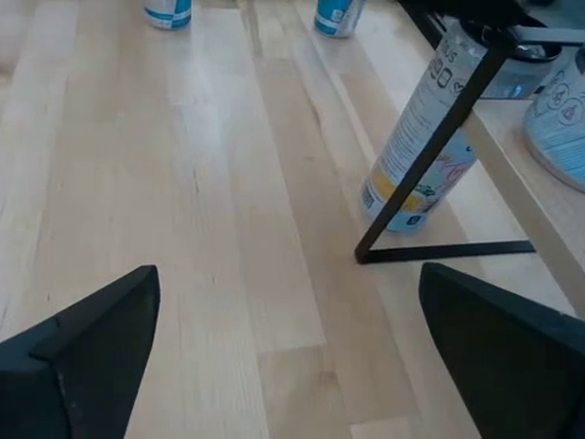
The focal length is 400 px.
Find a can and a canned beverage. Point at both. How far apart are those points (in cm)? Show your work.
Can: at (172, 20), depth ≈ 43.5 cm
Canned beverage: at (332, 20), depth ≈ 46.3 cm
Gap in the image plane ≈ 18.2 cm
Depth gap = 46.3 - 43.5 = 2.8 cm
Distance = sqrt(gap in the image plane^2 + depth gap^2) = sqrt(18.2^2 + 2.8^2) = 18.4 cm
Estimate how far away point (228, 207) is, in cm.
30.8
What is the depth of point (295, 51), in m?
0.452
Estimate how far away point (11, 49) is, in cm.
39.0
